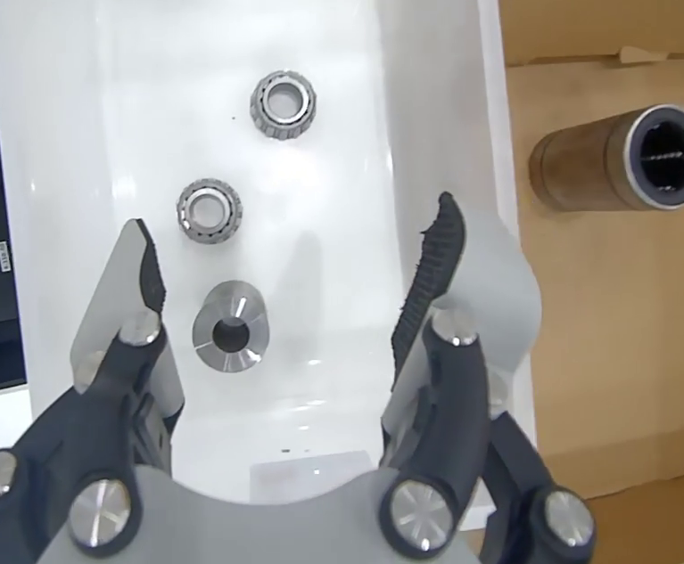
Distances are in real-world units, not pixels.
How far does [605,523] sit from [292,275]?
9.66 inches

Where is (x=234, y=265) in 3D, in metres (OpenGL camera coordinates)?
(-0.064, 0.009, -0.247)

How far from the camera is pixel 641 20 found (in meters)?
0.233

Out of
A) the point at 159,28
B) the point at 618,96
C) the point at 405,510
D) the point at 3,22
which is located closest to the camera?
the point at 405,510

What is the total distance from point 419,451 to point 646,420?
0.312 meters

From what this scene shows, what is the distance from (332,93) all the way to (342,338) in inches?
5.79

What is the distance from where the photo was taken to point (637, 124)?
0.661 feet

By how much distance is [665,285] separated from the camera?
11.76 inches

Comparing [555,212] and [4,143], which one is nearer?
[4,143]

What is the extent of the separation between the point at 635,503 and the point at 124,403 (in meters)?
0.344

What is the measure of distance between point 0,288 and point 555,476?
61.8 cm

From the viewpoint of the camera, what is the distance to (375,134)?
250 millimetres

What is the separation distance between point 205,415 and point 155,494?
0.208 metres

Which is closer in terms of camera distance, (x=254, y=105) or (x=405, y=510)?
(x=405, y=510)

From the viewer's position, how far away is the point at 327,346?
0.266 meters

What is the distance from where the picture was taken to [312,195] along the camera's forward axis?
24.9 centimetres

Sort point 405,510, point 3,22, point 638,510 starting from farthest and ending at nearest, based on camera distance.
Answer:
point 638,510 > point 3,22 > point 405,510

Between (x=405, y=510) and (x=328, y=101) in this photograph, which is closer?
(x=405, y=510)

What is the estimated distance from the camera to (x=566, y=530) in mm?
77

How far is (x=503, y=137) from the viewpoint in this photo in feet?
0.547

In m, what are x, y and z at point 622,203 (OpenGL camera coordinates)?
(0.139, 0.039, -0.222)

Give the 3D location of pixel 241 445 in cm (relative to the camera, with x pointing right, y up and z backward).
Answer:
(-6.2, -9.8, -26.3)

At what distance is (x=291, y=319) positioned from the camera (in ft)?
0.848
